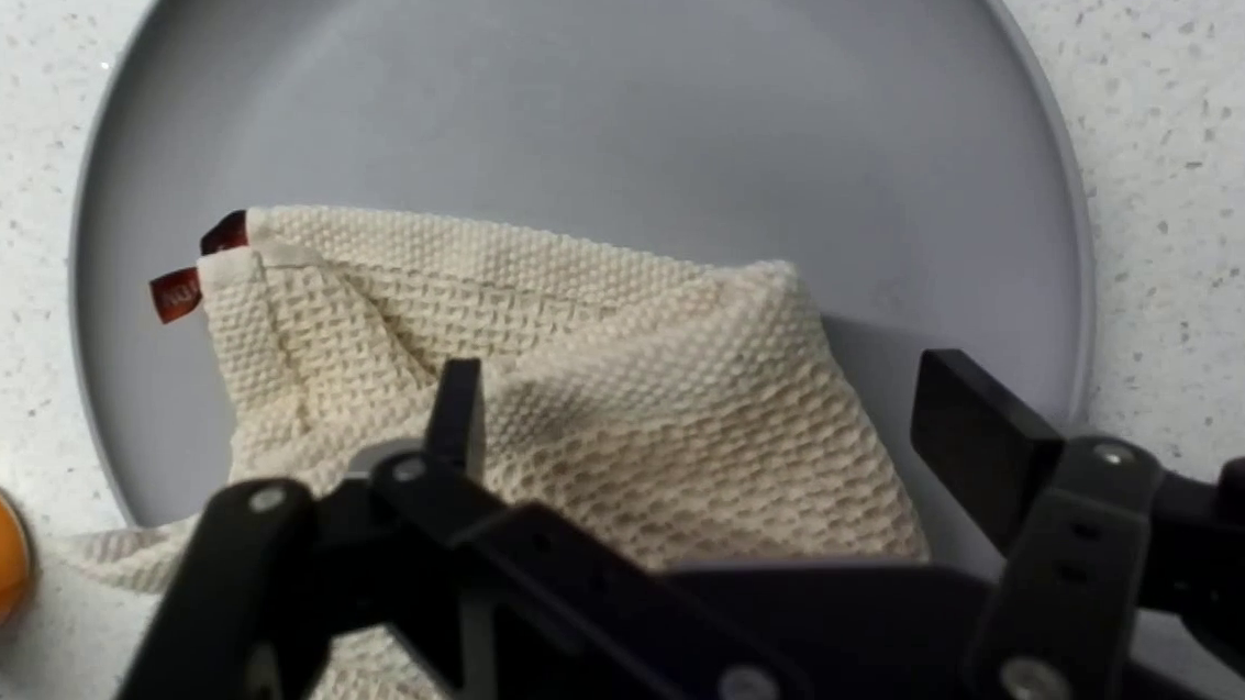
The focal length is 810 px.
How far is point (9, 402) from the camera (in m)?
0.253
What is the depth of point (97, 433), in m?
0.228
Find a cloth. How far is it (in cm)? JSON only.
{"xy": [499, 284], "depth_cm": 20.0}
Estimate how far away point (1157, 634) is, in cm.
19.9
